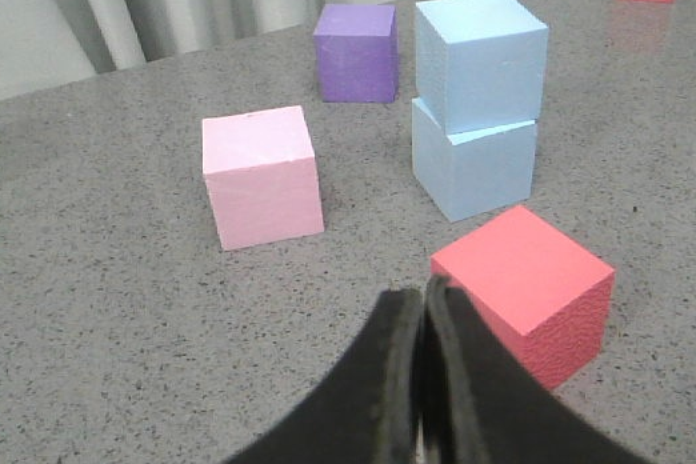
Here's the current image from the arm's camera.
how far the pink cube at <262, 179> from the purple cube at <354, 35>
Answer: Just about 174 mm.
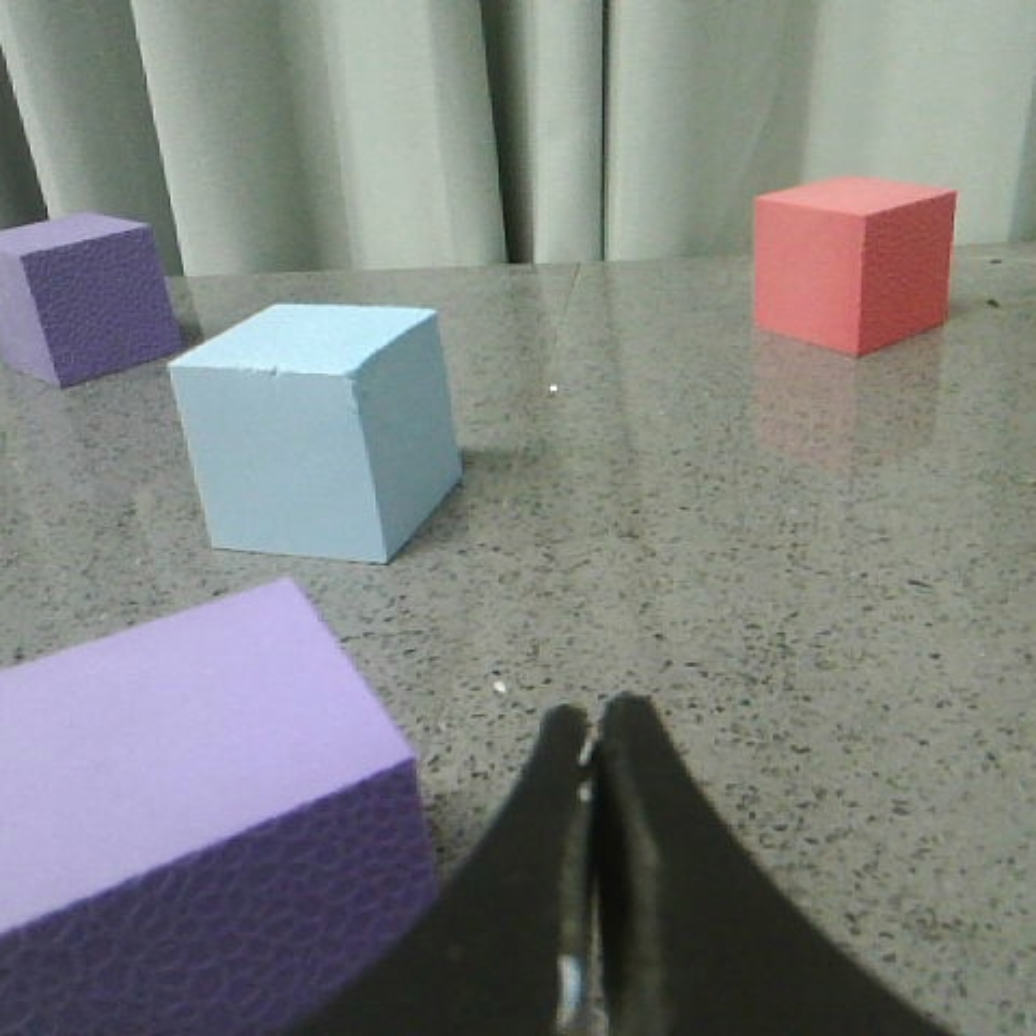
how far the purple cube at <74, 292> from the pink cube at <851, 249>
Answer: Just about 332 mm.
